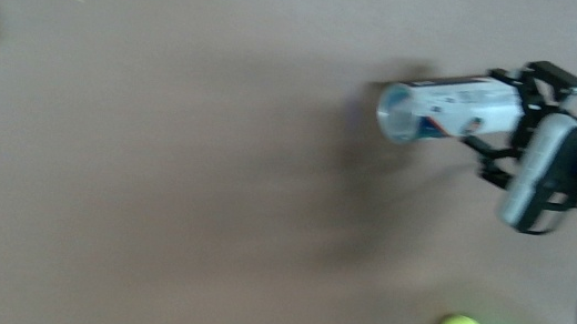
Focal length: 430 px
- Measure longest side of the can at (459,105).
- Measured along its longest side, the can at (459,105) is about 16.0 centimetres.
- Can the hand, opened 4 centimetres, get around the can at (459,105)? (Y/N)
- N
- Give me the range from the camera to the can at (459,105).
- Measured from the camera, the can at (459,105) is 46.4 centimetres away.
